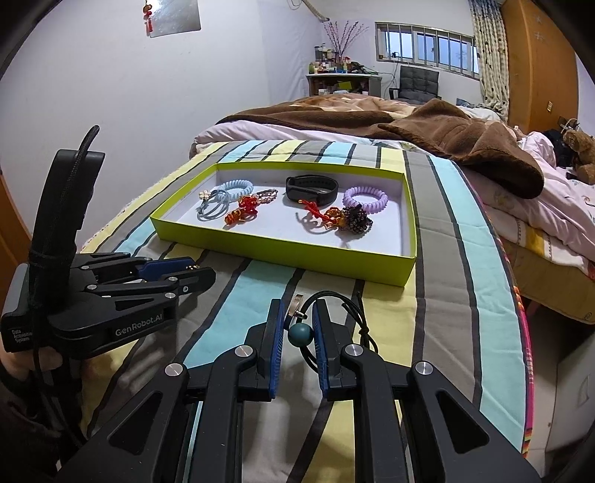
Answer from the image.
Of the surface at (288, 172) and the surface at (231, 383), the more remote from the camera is the surface at (288, 172).
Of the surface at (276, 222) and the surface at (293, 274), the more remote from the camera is the surface at (276, 222).
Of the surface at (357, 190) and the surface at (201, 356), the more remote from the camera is the surface at (357, 190).
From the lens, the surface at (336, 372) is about 2.8 in away.
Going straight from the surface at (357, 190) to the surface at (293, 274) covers 5.8 in.
